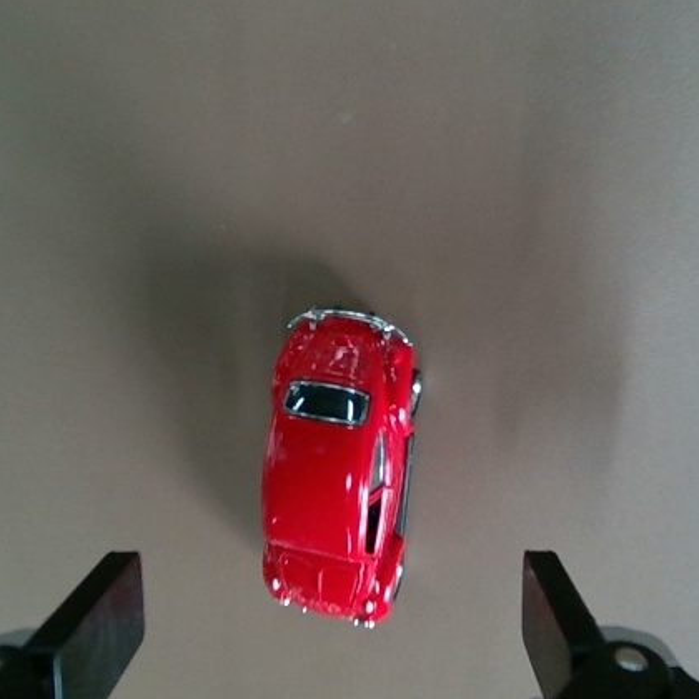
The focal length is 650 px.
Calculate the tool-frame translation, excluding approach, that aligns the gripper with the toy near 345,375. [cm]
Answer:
Right: 0.2 cm / up: 4.3 cm
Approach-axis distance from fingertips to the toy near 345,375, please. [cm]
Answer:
3.4 cm
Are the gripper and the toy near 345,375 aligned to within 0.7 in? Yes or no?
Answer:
No
